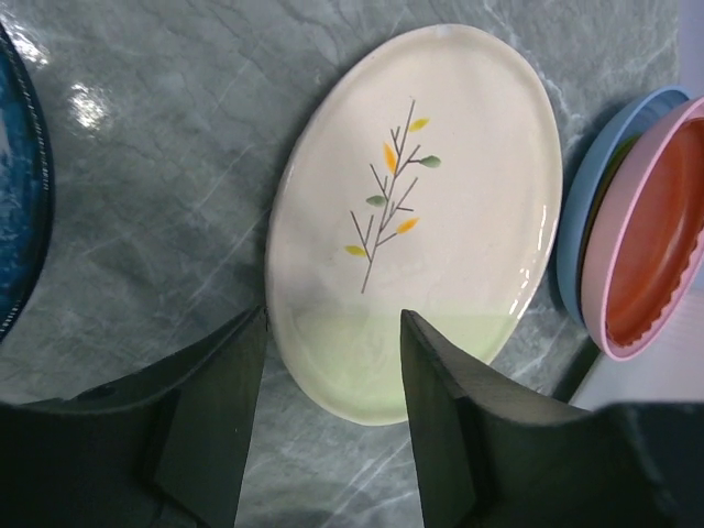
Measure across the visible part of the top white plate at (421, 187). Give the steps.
Physical size ≈ 20.1 cm
Edge pixels: (337, 414), (489, 35)
Apparent size = √((489 - 337)² + (414 - 35)²) = 408 px
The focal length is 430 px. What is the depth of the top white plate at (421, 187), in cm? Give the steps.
Distance = focal length × physical size / apparent size = 430 × 20.1 / 408 = 21.2 cm
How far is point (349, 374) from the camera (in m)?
0.225
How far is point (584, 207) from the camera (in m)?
0.283
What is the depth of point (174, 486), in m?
0.074
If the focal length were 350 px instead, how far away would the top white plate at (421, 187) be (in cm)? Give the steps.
Distance = focal length × physical size / apparent size = 350 × 20.1 / 408 = 17.2 cm
